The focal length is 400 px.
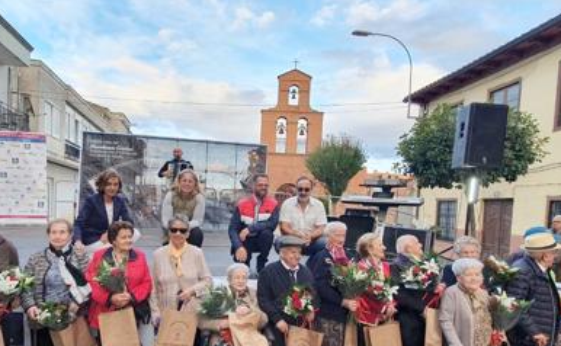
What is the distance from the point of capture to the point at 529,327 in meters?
3.95

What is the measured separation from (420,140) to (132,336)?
399 inches

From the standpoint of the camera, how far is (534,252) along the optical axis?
418 cm

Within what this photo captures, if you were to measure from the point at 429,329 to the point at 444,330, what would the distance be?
0.14 metres

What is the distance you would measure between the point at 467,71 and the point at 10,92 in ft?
68.5

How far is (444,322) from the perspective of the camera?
3.77 metres

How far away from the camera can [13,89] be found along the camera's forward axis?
19098 millimetres

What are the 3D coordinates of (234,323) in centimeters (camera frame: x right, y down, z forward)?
(-40, 126, 340)

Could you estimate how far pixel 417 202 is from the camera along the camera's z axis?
10.0m

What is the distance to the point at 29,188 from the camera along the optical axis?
22.8 feet

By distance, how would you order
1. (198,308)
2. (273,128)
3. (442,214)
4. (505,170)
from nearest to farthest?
(198,308)
(505,170)
(442,214)
(273,128)

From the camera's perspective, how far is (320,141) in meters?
35.5

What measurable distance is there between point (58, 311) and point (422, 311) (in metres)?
3.29

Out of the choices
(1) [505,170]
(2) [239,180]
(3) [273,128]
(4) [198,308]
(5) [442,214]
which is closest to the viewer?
(4) [198,308]

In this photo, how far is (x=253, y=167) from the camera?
13880 millimetres

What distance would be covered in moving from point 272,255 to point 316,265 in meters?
4.79

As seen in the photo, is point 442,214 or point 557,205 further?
point 442,214

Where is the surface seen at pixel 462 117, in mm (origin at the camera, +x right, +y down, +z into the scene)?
(3081, -972, 7271)

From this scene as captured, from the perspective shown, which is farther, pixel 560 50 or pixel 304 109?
pixel 304 109

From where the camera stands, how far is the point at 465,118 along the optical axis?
23.5ft

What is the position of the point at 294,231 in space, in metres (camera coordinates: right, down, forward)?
(0.14, 0.73, 5.10)

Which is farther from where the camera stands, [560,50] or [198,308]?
[560,50]

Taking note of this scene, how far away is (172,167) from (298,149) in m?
28.0
